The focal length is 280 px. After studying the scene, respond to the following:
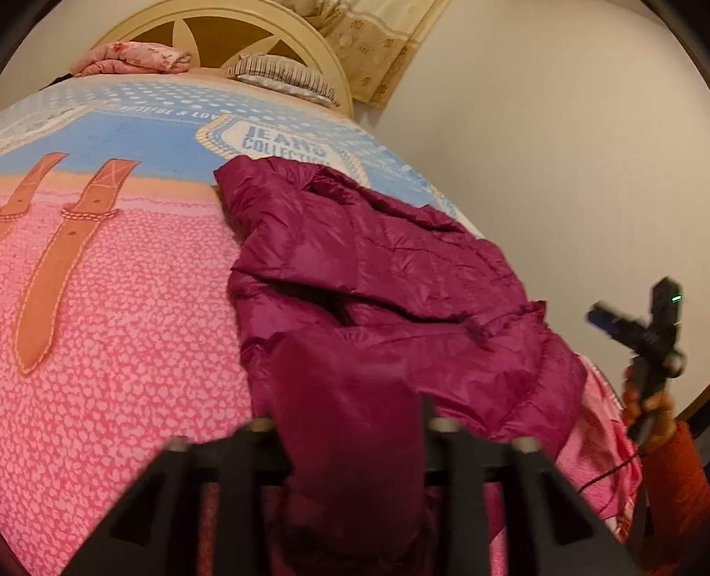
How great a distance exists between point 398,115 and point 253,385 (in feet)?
6.95

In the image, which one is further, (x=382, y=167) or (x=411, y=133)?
(x=411, y=133)

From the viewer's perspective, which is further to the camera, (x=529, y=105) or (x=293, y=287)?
(x=529, y=105)

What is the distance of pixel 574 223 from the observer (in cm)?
107.1

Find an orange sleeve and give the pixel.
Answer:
(678, 481)

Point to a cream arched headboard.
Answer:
(221, 31)

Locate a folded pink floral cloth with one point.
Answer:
(129, 58)

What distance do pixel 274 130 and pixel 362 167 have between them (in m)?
0.21

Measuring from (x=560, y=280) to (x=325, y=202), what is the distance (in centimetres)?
139.8

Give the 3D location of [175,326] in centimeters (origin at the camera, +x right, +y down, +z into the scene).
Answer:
(-10.3, 2.1, 13.5)

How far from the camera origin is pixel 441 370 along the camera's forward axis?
0.18 m

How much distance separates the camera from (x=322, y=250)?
18.6cm

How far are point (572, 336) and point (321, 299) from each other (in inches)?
56.75

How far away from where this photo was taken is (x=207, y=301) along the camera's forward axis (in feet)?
0.52

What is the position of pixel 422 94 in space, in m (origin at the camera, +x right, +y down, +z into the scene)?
(0.498, -1.430, 1.649)

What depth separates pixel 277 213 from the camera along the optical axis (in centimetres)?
18.3

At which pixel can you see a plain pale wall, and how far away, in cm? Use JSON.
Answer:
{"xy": [563, 149], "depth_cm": 107.0}

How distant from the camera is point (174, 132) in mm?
320

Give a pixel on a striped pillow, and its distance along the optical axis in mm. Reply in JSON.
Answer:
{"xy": [280, 76], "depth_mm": 1060}

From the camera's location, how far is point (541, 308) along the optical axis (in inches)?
14.03

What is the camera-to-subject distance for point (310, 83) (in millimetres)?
1127

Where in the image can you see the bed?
(107, 336)

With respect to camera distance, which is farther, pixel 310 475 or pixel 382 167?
pixel 382 167
